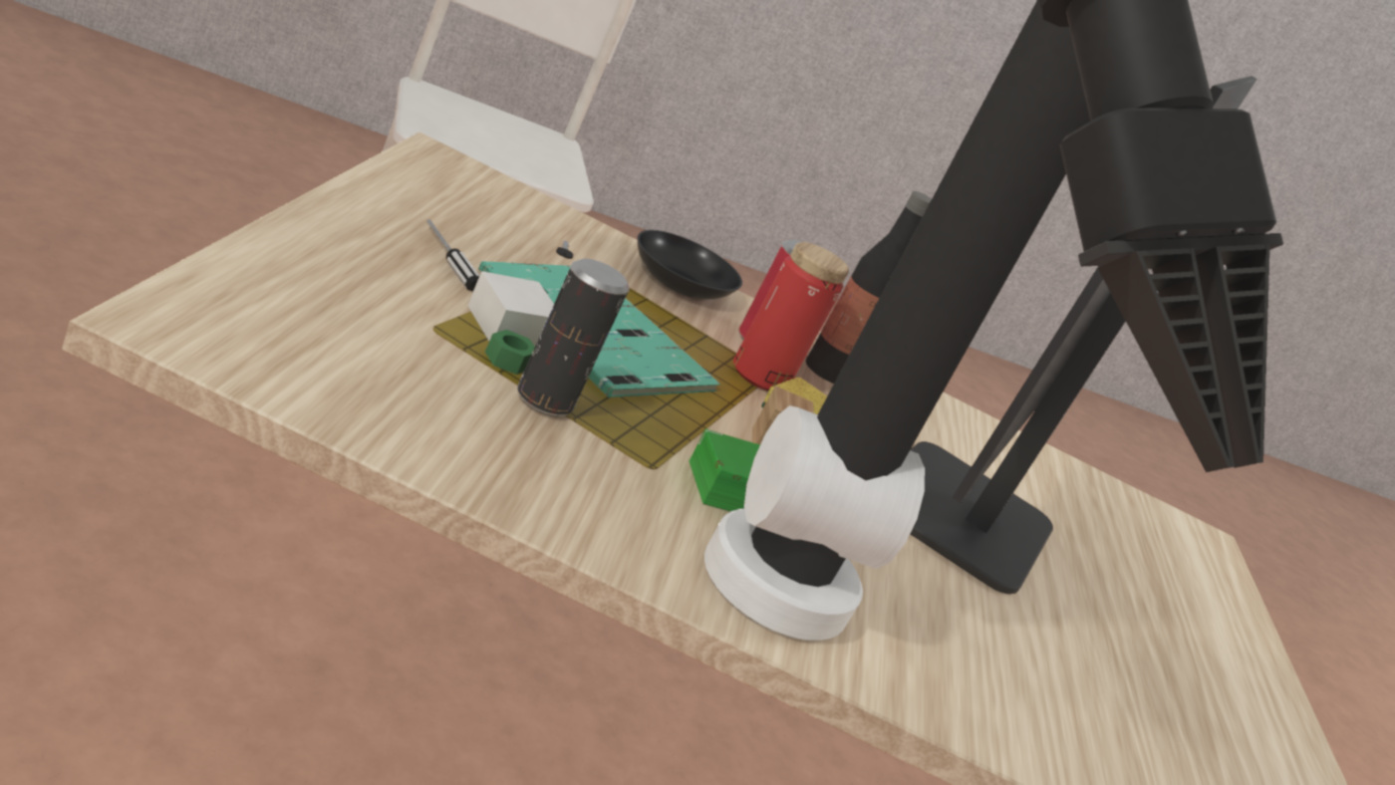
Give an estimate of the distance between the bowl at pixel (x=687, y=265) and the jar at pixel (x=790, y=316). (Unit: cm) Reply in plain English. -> The distance of the bowl at pixel (x=687, y=265) from the jar at pixel (x=790, y=316) is about 28 centimeters.
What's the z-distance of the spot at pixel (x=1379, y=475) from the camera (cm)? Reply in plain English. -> Seen from the camera, the spot at pixel (x=1379, y=475) lies at a depth of 532 centimeters.
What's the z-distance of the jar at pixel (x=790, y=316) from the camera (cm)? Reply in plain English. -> Measured from the camera, the jar at pixel (x=790, y=316) is 134 centimeters away.
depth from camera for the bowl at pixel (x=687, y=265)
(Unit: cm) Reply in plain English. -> The camera's distance to the bowl at pixel (x=687, y=265) comes out to 159 centimeters.
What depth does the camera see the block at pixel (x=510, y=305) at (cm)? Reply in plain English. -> In camera coordinates, the block at pixel (x=510, y=305) has a depth of 120 centimeters.
